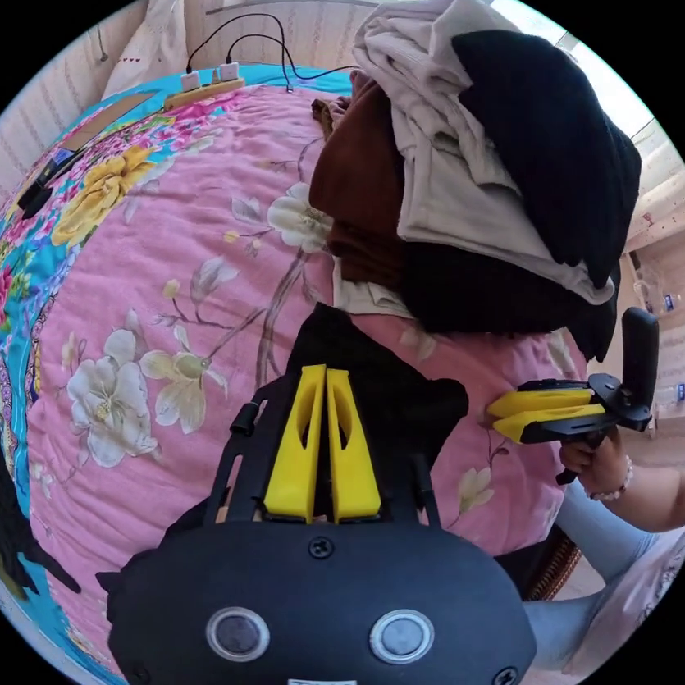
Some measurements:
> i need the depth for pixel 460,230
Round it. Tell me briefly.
Estimated at 15 centimeters.
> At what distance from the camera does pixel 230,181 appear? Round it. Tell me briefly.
22 centimeters from the camera.
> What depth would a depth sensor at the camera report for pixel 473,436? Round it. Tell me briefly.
Looks like 21 centimeters.
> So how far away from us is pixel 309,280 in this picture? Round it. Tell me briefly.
21 centimeters.
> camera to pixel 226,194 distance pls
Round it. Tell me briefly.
That's 22 centimeters.
